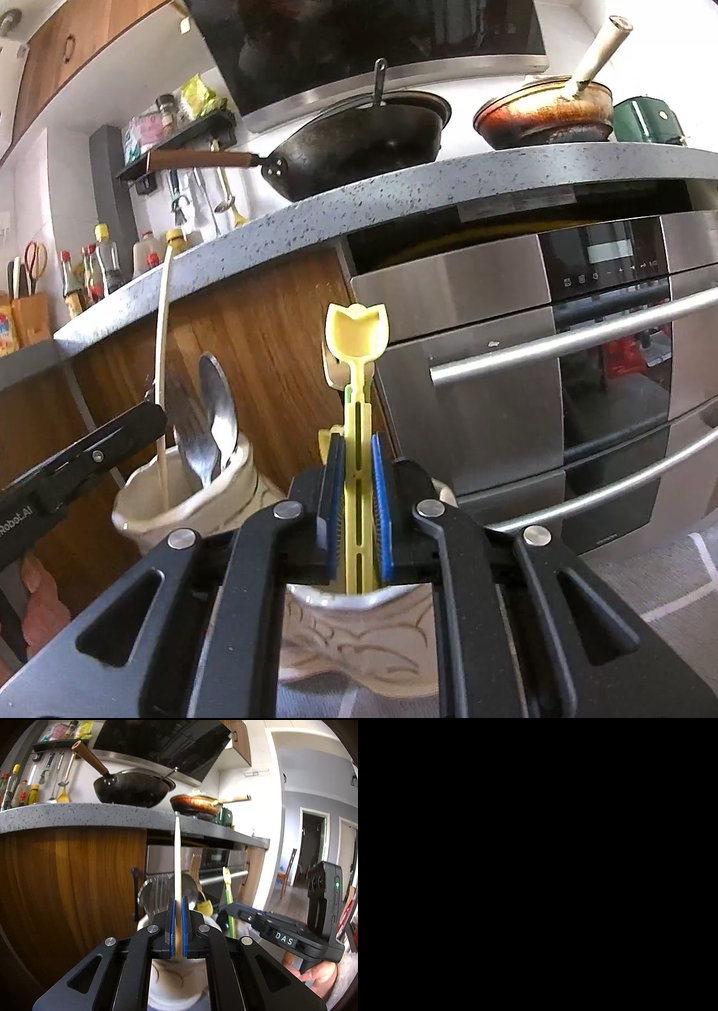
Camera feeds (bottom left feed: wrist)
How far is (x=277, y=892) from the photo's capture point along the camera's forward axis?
85.62 inches

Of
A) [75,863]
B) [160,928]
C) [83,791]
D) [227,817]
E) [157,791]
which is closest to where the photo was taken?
[160,928]

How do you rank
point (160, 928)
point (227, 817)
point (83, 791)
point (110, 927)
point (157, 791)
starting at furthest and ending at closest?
point (227, 817) > point (83, 791) > point (157, 791) > point (110, 927) > point (160, 928)

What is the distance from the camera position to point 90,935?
276mm

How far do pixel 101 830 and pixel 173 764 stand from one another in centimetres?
85.4

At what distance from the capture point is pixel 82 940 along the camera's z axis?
26.2 centimetres

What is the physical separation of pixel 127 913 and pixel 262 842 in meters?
0.914

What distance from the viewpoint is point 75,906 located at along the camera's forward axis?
242 mm

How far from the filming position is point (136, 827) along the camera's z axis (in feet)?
0.908

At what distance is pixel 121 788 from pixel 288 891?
3.295 m

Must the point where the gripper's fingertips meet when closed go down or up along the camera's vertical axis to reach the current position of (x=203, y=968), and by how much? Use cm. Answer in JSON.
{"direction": "down", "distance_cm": 5.9}

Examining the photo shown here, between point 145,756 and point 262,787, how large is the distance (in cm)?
99.1

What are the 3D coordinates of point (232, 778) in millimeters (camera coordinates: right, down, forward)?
(550, -908, 1122)

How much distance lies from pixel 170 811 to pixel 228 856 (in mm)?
629

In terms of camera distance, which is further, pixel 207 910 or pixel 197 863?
pixel 197 863

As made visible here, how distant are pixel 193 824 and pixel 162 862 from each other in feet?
0.447

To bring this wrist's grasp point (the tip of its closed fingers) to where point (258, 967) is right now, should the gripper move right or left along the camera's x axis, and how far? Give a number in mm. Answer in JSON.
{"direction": "right", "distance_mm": 37}

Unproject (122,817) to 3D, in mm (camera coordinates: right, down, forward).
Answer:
(-114, -100, 246)

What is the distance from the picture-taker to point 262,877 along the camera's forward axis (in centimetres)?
102.8

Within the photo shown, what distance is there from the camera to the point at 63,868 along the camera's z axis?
211mm

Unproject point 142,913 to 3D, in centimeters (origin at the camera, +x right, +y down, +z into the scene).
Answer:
(-10.5, 13.0, 36.7)

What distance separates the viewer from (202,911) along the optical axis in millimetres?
199

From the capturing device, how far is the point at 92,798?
2.022 ft

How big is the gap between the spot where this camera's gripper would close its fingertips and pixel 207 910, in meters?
0.089

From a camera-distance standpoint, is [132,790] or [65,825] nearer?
[65,825]

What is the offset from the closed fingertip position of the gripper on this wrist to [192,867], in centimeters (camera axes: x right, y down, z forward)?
(2.3, -3.5, 9.6)
